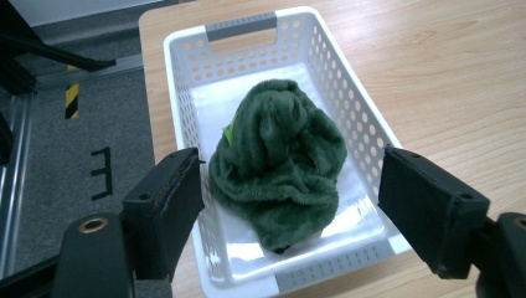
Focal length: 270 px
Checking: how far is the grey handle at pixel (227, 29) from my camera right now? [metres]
0.293 m

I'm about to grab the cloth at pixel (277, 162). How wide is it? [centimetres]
11.7 cm

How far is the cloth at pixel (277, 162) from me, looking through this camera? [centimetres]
21.0 cm

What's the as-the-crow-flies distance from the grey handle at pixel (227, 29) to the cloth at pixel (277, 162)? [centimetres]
17.1 cm

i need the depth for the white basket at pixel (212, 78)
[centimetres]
34.2 cm

